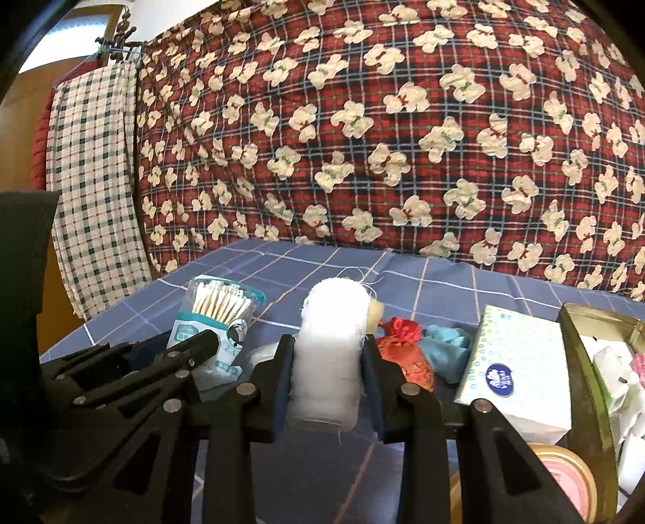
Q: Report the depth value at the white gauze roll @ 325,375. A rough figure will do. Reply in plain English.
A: The white gauze roll @ 325,375 appears at a camera distance of 4 inches.
